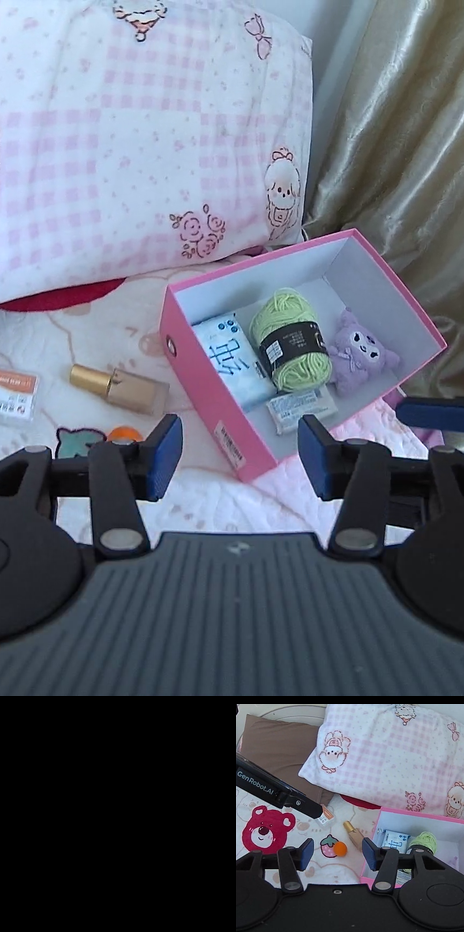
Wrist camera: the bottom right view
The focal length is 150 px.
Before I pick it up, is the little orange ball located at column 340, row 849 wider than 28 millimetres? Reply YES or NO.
YES
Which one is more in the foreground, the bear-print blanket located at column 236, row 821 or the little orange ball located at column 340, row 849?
Pretty sure it's the little orange ball.
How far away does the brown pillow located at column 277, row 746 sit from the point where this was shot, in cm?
I'd say 62 centimetres.
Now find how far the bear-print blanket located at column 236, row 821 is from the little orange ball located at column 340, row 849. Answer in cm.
It comes to 52 centimetres.
